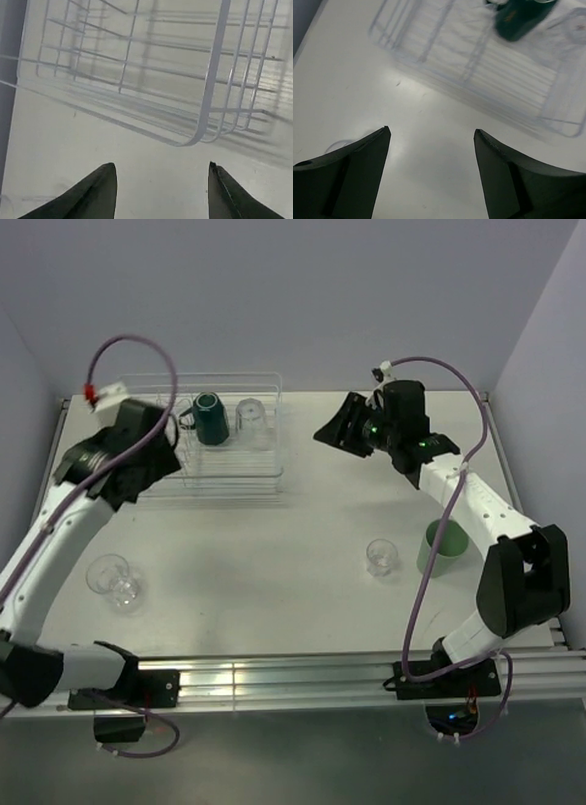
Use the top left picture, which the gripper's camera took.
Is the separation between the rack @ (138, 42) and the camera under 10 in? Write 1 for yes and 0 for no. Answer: 0
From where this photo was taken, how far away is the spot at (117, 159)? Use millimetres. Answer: 521 mm
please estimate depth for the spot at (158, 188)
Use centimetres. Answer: 45.9 cm
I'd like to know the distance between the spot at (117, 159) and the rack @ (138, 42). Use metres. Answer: 0.161 m
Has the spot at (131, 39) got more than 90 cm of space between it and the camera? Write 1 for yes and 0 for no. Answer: 0
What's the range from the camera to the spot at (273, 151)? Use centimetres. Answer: 35.1 cm
